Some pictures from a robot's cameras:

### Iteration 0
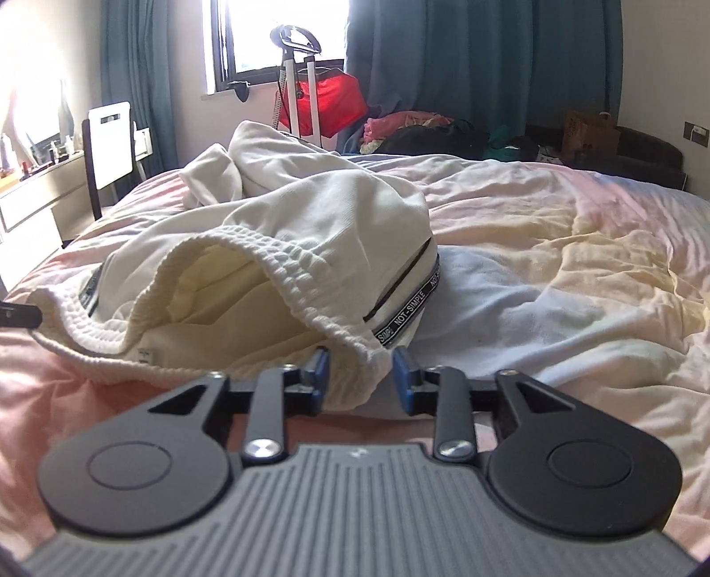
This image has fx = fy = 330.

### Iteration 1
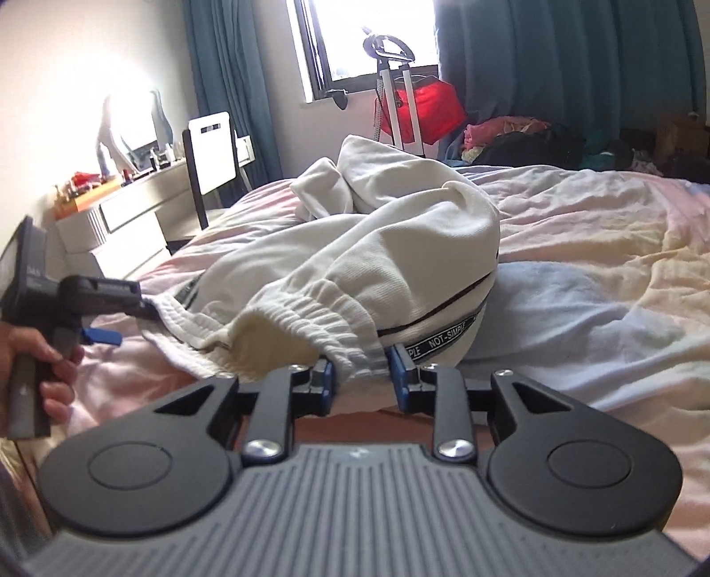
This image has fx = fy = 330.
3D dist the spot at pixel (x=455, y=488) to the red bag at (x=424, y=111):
141.0 cm
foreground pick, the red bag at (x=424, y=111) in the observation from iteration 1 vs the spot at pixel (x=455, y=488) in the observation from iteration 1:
the spot at pixel (x=455, y=488) in the observation from iteration 1
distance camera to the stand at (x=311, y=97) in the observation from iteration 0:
117.3 cm

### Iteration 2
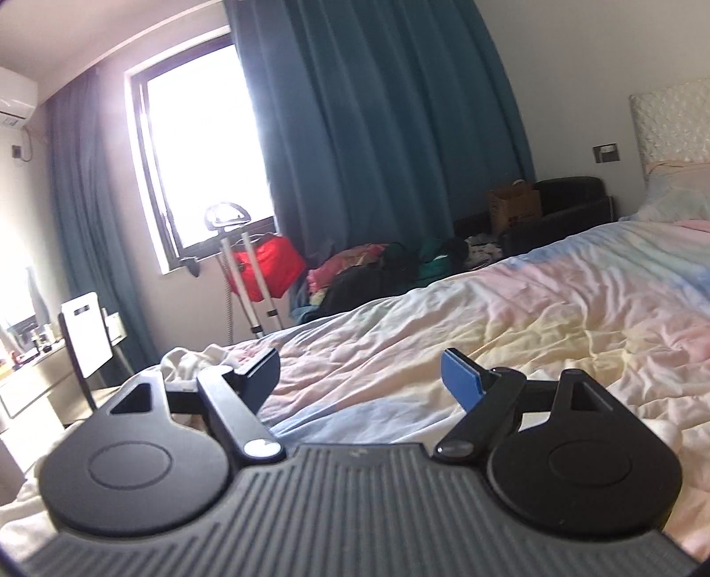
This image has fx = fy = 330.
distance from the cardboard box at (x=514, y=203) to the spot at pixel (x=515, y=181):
32.5 cm
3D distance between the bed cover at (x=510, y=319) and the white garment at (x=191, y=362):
60.3 cm
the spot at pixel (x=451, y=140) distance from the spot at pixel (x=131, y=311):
218.8 cm
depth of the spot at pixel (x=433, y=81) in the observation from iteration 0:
134.4 cm
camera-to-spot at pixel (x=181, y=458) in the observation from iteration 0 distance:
4.9 cm
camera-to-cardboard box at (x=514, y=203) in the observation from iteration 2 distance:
146.0 cm
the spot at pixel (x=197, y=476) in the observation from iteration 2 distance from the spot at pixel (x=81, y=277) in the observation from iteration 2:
239.4 cm
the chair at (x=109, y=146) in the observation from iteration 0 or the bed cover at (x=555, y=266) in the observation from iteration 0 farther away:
the chair
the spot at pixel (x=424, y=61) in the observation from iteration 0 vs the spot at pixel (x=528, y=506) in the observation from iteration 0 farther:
the spot at pixel (x=424, y=61) in the observation from iteration 0
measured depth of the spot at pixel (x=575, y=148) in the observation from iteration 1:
95.9 cm
